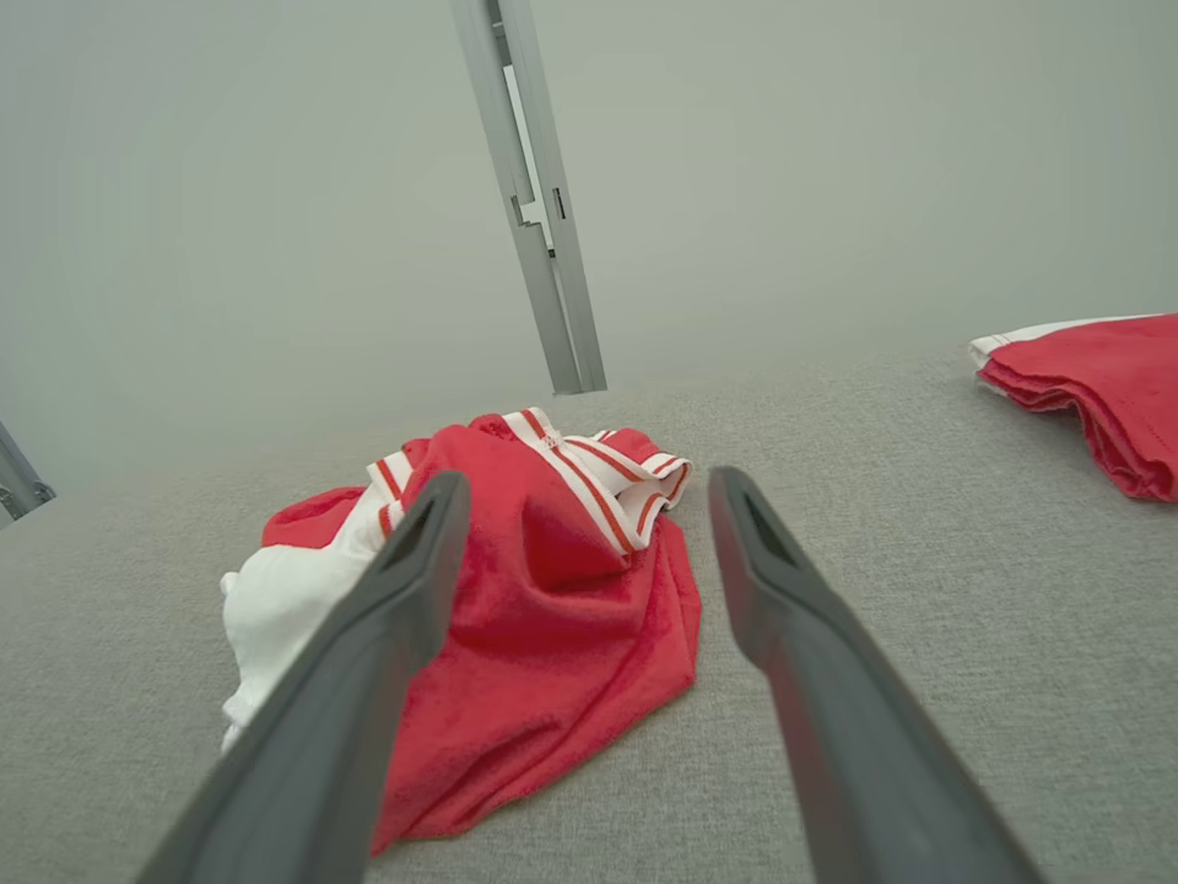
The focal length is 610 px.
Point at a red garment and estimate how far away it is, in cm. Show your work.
Location: (563, 661)
Edges: (529, 410), (538, 788)
Size in pixels = sqrt((538 - 529)**2 + (788 - 410)**2) = 378 px
Physical size ~ 14.1 cm
Depth = focal length * physical size / size in pixels = 610 * 14.1 / 378 = 22.8 cm
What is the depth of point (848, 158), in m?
0.651
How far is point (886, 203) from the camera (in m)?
0.665
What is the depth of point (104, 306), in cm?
89.3
